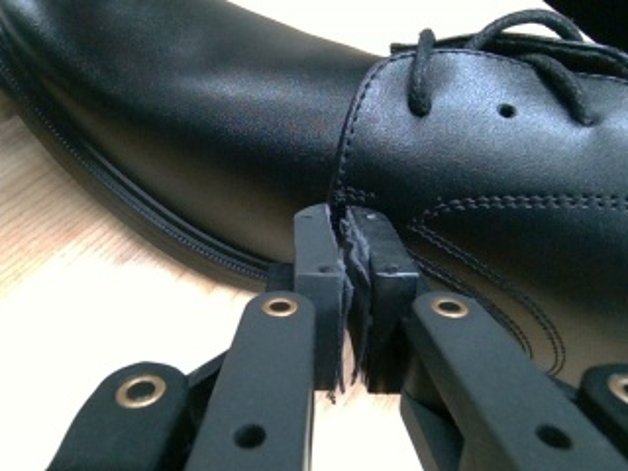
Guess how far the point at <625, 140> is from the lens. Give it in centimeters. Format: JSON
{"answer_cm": 8.9}
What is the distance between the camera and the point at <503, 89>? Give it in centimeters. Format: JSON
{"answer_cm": 9.3}
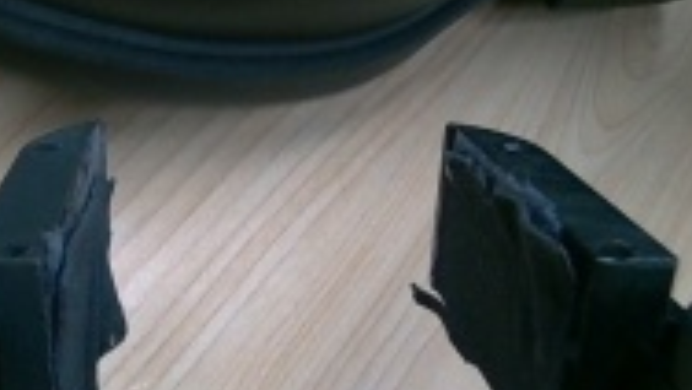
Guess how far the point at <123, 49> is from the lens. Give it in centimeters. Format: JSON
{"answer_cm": 14.9}
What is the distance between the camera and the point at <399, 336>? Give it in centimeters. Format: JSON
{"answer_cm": 20.5}
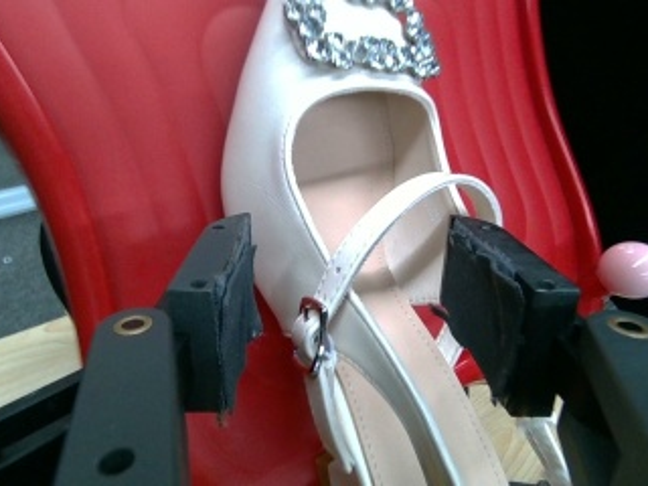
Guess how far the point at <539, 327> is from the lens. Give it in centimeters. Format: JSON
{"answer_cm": 7.6}
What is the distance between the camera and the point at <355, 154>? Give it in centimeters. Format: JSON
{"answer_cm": 17.2}
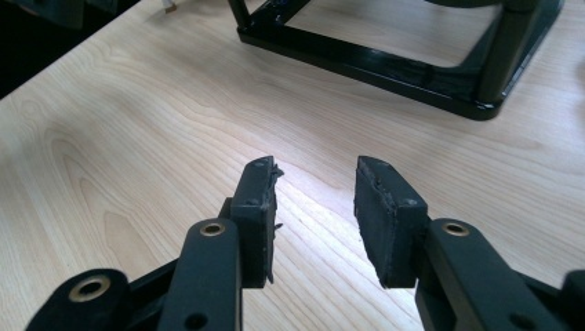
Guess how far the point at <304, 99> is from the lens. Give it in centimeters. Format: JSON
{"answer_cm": 26.3}
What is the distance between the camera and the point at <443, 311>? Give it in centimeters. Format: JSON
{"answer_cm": 6.4}
